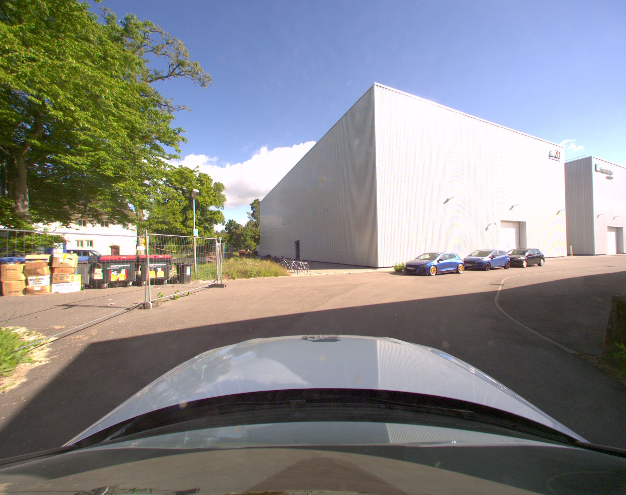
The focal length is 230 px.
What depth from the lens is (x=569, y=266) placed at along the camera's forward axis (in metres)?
18.6

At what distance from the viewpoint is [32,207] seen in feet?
34.0

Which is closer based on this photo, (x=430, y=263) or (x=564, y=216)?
(x=430, y=263)

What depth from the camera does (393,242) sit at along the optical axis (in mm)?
18809

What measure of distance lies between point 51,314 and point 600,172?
58.8m

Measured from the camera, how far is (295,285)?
985cm

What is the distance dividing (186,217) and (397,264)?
4835 cm

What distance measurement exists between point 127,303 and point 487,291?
12.2 m

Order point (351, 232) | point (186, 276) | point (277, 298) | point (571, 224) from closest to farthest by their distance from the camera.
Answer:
point (277, 298)
point (186, 276)
point (351, 232)
point (571, 224)

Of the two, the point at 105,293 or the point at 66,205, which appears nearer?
the point at 105,293

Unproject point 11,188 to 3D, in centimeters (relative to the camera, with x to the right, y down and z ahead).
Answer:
(-1257, -234, 963)

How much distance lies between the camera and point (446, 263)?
14276mm

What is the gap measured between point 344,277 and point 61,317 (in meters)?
10.7

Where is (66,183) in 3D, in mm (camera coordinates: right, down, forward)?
(-12889, -3160, 12006)

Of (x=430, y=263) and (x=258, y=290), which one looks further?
(x=430, y=263)

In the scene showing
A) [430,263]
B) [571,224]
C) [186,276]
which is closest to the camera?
[186,276]

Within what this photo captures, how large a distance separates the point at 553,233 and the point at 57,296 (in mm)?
43945

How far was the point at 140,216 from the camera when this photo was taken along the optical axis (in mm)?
18617

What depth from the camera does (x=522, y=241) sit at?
89.5 ft

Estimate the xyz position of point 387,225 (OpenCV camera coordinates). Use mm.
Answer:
(5606, -1636, 18634)

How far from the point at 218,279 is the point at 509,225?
1217 inches

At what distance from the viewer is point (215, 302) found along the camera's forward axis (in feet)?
22.1

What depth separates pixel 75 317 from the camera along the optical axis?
18.5 feet
